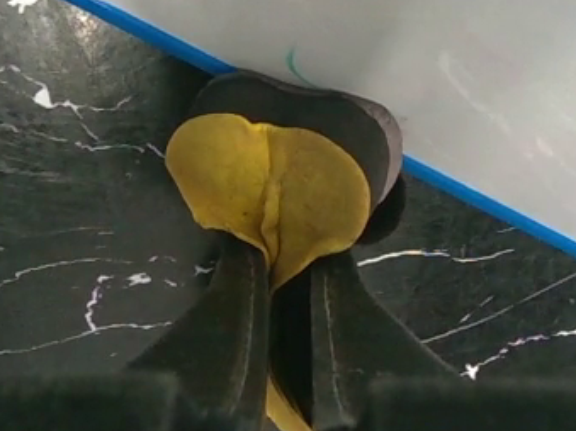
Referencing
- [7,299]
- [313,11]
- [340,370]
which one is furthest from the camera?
[7,299]

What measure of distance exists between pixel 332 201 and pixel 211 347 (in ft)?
0.110

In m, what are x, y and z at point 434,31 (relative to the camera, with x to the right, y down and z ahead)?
(0.026, -0.033, 0.129)

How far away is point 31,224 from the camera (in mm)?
148

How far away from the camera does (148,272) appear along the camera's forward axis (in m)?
0.157

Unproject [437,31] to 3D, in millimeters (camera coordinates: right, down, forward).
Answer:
(27, -33, 129)

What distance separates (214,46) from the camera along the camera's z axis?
12.8 cm

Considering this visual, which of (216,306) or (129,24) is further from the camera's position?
(129,24)

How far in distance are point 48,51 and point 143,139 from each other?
0.023 m

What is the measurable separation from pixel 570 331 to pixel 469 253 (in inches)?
1.50

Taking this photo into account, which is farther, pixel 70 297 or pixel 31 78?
pixel 70 297

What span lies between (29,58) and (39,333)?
6.5 centimetres

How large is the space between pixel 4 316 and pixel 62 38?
0.216 feet

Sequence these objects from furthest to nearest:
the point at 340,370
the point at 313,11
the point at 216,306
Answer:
the point at 313,11, the point at 216,306, the point at 340,370

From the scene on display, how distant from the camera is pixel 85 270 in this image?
156mm

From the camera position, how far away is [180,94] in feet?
0.439

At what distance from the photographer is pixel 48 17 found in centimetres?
12.4

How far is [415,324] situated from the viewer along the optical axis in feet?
0.566

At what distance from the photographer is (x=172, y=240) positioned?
153mm

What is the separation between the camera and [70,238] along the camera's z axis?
0.493 feet

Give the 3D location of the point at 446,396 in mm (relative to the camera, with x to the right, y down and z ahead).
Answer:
(7, 8, 35)

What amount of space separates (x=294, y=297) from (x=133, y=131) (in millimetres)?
44
